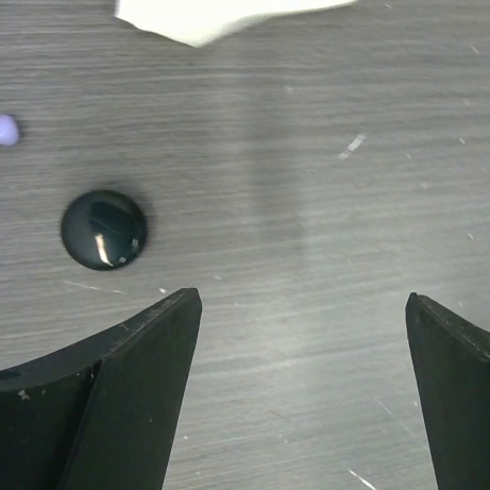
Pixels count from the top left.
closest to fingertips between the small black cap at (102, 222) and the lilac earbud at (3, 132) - The small black cap
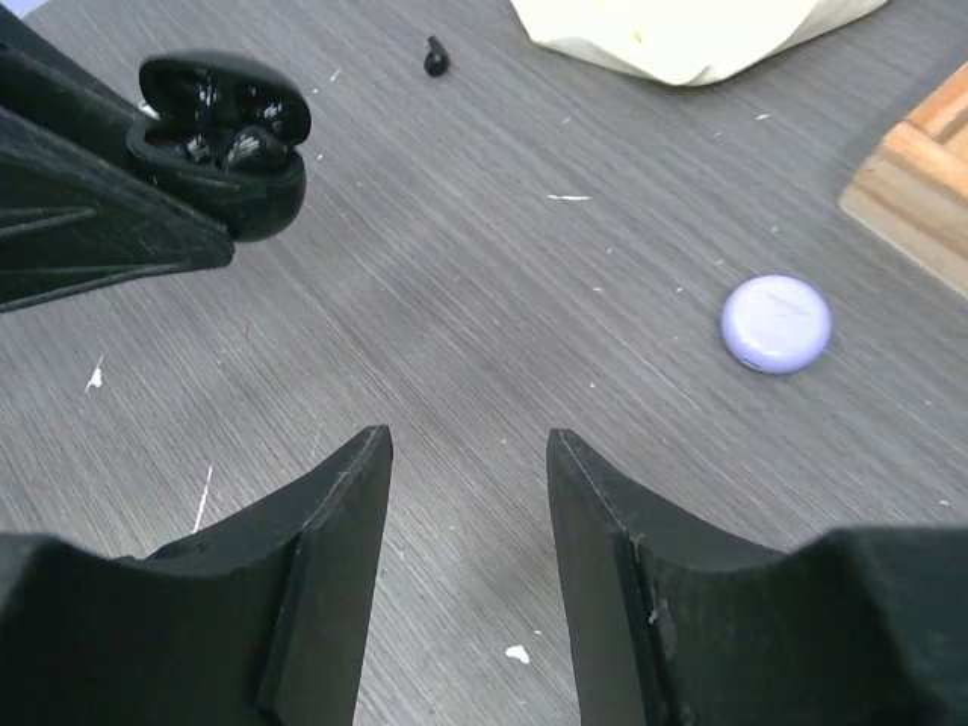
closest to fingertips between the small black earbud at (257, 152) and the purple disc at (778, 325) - The small black earbud
